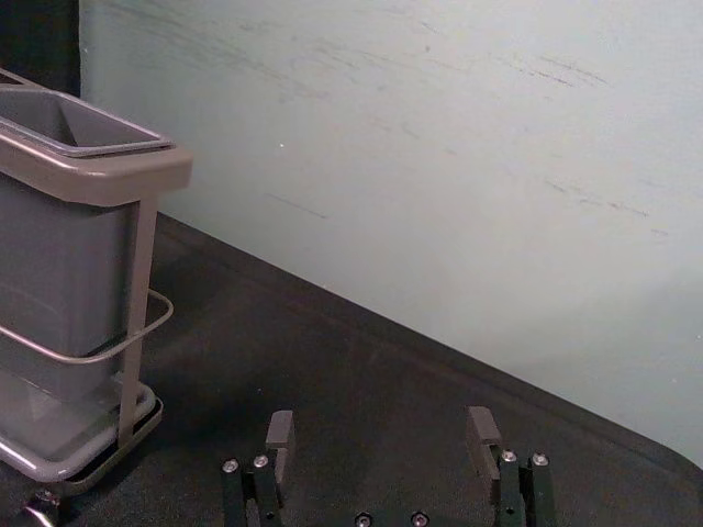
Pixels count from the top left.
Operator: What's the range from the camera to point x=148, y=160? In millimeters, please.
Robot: about 156 mm
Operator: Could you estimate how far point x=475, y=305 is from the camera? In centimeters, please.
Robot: about 72.0 cm
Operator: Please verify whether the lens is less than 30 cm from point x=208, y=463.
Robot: yep
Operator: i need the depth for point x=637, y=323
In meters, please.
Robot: about 0.647 m
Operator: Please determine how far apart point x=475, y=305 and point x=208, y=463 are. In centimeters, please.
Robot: about 56.0 cm
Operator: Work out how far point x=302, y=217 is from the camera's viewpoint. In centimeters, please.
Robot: about 75.8 cm
